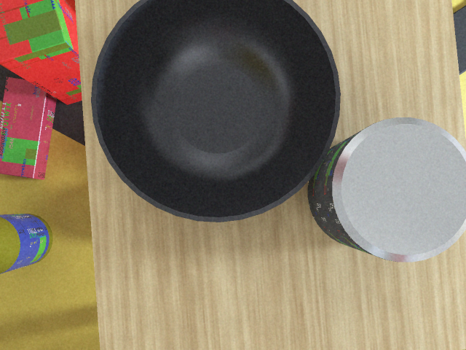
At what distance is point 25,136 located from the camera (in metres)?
0.712

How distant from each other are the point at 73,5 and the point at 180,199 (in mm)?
344

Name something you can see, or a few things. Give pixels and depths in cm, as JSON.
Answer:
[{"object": "can", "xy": [393, 190], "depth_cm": 30.8}, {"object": "box", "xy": [25, 129], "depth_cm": 71.2}]

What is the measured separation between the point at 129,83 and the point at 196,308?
15.7cm

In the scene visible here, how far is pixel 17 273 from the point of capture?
0.747 m

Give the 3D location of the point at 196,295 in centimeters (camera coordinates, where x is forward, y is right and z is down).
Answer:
(41.5, -2.5, 8.2)

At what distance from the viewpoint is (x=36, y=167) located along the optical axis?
71.3 centimetres

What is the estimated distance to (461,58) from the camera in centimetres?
75.2

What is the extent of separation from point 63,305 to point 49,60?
0.321m

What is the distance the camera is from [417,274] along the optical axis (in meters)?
0.416

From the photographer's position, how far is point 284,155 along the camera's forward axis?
0.401m

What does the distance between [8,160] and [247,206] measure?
430 millimetres

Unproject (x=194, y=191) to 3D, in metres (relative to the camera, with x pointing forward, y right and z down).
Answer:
(0.397, -0.025, 0.011)

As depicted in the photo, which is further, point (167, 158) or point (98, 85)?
point (167, 158)

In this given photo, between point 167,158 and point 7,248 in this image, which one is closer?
point 167,158

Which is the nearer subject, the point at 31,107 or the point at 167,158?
the point at 167,158

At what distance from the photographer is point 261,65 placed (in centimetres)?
41.5

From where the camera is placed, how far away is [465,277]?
416 millimetres
